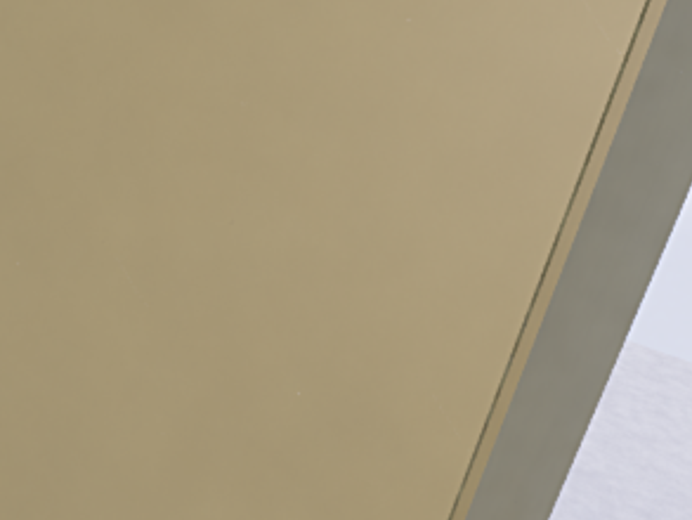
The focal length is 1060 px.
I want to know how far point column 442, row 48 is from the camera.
11.2 in from the camera.

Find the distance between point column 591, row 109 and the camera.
The camera is 10.8 in from point column 591, row 109.

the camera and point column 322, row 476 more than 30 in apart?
nope

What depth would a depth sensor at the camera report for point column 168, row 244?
Roughly 12.9 in from the viewpoint.

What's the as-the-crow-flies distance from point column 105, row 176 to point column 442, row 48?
About 4.5 in, straight-line.

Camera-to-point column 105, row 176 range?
Estimated at 13.1 in.

